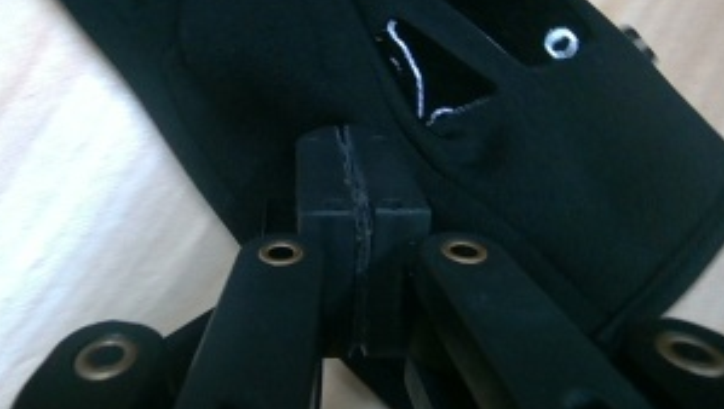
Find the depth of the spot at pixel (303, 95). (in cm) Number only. 10.1
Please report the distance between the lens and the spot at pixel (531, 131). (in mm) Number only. 108
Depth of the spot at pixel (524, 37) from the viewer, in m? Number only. 0.115
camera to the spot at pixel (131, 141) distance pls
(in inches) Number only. 4.4
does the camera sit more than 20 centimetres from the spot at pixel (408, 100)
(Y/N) N
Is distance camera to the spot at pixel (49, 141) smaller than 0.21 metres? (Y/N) Y
